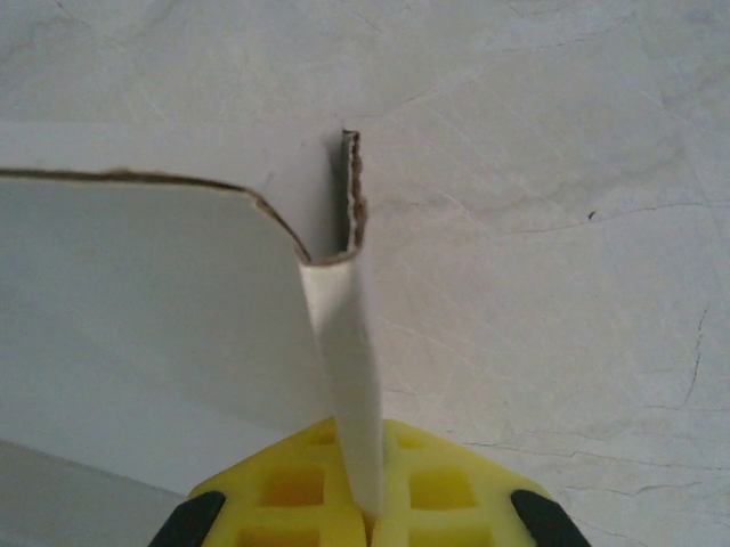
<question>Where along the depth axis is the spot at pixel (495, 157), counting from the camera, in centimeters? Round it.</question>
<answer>It's roughly 19 cm from the lens.</answer>
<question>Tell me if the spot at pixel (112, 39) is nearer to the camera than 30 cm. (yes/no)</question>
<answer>Yes.</answer>
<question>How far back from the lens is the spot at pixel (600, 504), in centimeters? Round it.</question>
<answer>Around 20 cm.</answer>
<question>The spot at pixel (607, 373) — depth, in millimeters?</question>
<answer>Estimated at 197 mm.</answer>
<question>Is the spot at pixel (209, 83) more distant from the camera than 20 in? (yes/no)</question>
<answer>No.</answer>
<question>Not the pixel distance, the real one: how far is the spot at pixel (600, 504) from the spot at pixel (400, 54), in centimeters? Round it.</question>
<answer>Somewhere around 22 cm.</answer>
